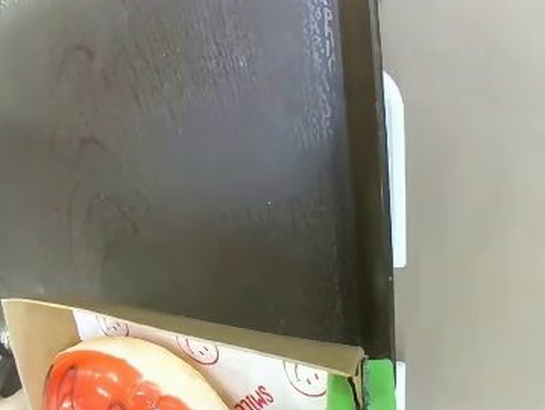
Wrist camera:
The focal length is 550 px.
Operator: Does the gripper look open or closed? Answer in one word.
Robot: Closed
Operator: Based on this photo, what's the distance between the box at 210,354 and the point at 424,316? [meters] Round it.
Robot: It comes to 0.39 metres.
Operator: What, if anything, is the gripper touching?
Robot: Its green tips are at the corner of a cardboard box.
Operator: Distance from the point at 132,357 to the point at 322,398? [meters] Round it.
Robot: approx 0.06 metres
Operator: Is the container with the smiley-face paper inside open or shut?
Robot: Open at the top
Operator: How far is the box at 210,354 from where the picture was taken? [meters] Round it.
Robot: Its depth is about 0.16 metres.
